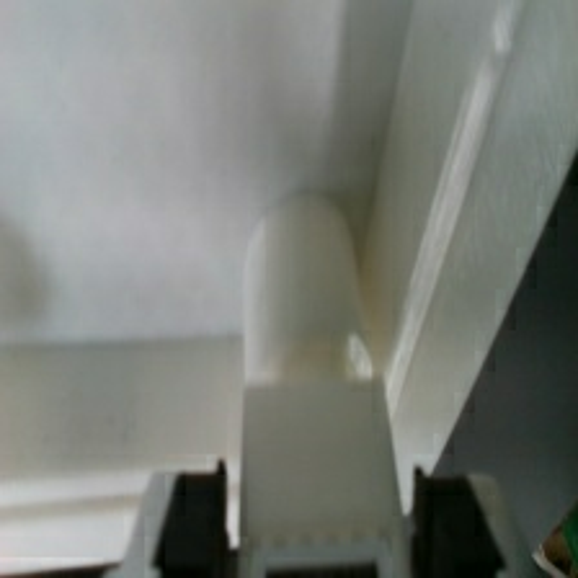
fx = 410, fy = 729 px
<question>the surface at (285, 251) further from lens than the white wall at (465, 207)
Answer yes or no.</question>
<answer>yes</answer>
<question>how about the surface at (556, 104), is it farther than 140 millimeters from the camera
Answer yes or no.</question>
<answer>no</answer>
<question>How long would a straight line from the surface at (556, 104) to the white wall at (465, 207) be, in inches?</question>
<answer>0.8 inches</answer>
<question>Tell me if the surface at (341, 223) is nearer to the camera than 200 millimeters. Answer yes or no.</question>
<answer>yes</answer>
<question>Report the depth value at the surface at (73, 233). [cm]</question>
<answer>11.1 centimeters</answer>
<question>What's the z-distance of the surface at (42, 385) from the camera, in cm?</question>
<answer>12.3 centimeters</answer>
